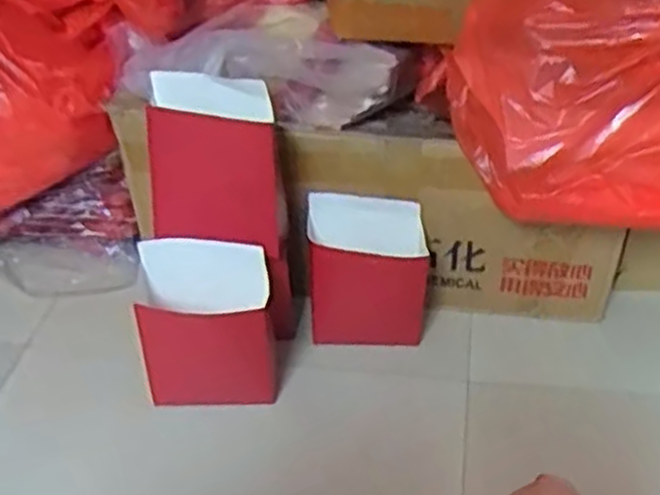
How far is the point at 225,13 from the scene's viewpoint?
41.19 inches

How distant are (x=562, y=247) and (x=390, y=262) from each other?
24.0 centimetres

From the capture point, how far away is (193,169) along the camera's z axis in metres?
1.001

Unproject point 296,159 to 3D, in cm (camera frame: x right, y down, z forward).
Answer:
(-3.5, -11.2, 102.4)

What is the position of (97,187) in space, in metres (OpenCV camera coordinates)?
(-0.321, -0.083, 1.201)

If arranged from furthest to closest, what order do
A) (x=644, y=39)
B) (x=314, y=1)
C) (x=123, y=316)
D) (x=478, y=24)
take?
(x=123, y=316), (x=314, y=1), (x=478, y=24), (x=644, y=39)

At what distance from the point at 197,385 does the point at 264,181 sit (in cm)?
27.3

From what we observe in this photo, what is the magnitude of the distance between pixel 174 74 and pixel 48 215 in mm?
372

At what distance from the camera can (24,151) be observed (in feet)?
3.689

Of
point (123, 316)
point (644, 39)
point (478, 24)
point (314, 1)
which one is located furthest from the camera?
point (123, 316)

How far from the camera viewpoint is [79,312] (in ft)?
4.024

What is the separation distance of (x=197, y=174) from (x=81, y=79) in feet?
0.695

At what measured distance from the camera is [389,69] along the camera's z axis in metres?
1.043

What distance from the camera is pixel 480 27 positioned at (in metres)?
0.934

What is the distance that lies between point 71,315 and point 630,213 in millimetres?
822

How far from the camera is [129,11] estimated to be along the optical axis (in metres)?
1.061

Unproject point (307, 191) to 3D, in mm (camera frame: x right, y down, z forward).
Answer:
(-22, -73, 1049)

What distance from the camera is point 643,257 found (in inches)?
45.98

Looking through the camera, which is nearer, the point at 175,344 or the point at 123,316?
the point at 175,344

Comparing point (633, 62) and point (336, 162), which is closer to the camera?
point (633, 62)

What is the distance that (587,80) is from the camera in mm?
821

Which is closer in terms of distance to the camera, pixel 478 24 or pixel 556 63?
pixel 556 63

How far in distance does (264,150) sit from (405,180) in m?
0.179
